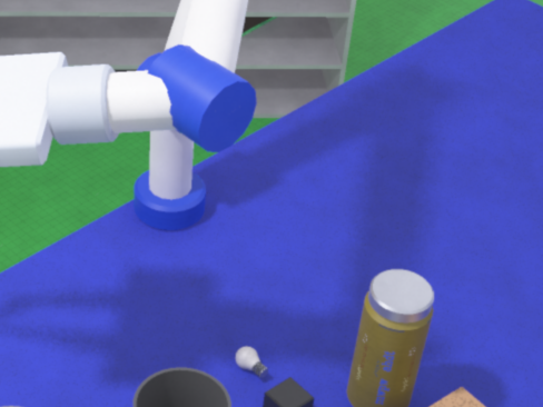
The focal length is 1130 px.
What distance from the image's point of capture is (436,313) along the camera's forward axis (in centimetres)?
121.4

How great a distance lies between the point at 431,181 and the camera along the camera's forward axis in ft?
4.560

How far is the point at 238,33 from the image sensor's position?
94.8 cm

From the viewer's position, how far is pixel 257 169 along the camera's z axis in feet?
4.525

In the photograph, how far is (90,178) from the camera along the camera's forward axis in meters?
2.359

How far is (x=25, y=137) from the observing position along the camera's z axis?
86.7cm
